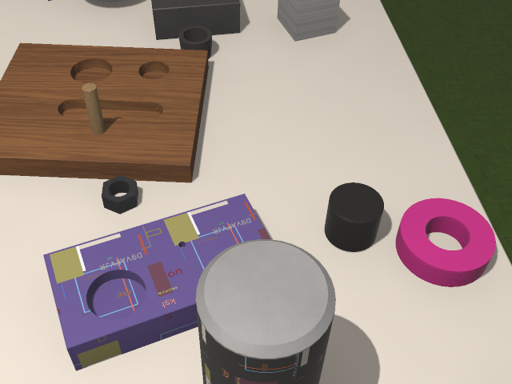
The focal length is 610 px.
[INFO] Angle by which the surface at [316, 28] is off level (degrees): 90°
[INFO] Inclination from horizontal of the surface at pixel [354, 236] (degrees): 90°
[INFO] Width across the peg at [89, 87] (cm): 1.1 centimetres
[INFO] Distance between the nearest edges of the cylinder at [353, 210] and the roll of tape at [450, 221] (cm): 1.5 centimetres
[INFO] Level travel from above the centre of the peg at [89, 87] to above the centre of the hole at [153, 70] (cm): 9.2 centimetres
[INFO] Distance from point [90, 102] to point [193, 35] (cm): 17.6 centimetres
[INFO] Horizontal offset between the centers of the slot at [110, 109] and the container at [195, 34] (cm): 13.0 centimetres
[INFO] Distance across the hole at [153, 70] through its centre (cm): 2.8 centimetres
